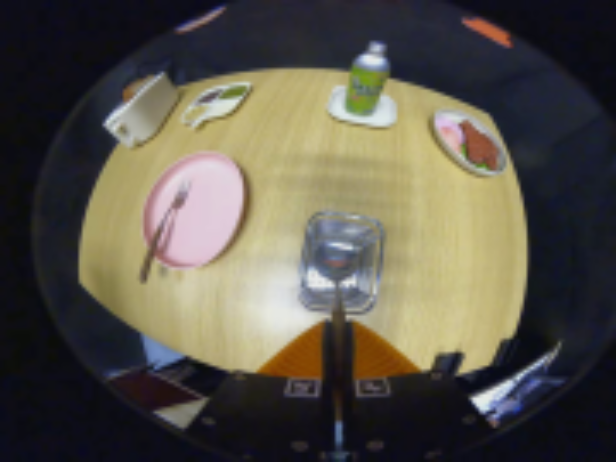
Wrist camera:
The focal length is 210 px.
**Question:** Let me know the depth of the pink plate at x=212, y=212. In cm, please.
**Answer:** Roughly 29.8 cm.

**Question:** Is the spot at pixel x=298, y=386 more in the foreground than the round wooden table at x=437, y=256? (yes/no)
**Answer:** Yes.

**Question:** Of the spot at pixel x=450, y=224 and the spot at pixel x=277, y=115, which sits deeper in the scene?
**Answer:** The spot at pixel x=277, y=115.

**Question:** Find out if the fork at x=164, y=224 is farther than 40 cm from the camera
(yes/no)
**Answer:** No.

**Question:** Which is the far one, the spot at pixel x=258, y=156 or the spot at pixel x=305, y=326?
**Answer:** The spot at pixel x=258, y=156.

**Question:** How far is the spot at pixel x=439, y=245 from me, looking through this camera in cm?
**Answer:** Roughly 27.8 cm.

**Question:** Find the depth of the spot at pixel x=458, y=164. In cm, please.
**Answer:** Roughly 31.0 cm.

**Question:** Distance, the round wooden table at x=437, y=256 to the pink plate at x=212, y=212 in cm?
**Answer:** Roughly 35.1 cm.

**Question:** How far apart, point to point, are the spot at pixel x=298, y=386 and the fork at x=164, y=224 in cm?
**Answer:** Roughly 31.6 cm.

